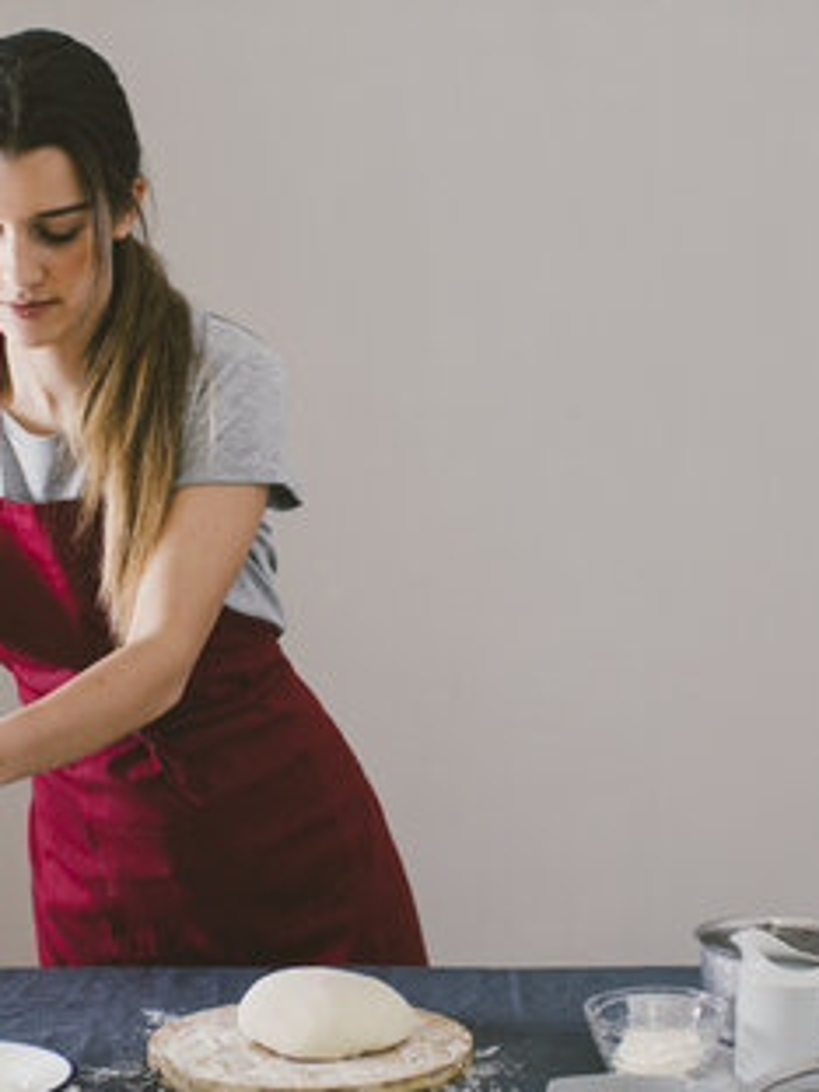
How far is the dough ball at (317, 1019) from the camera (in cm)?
133.0
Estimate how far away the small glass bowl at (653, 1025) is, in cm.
132.5
